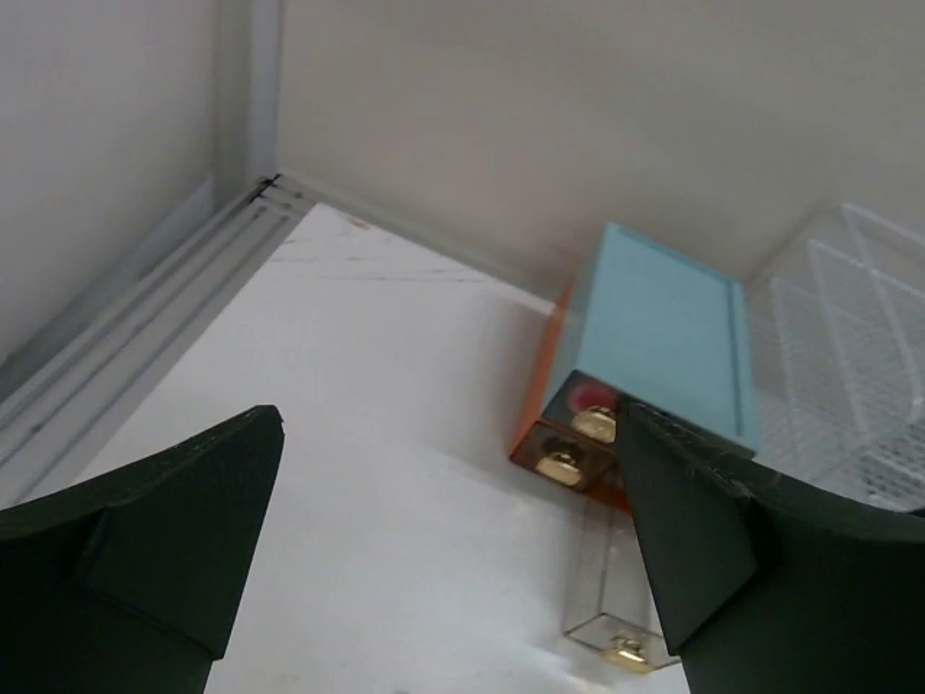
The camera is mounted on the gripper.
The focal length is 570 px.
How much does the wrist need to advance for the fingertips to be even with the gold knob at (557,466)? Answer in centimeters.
Roughly 15.5 cm.
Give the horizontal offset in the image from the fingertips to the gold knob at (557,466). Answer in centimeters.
Right: 8.6 cm.
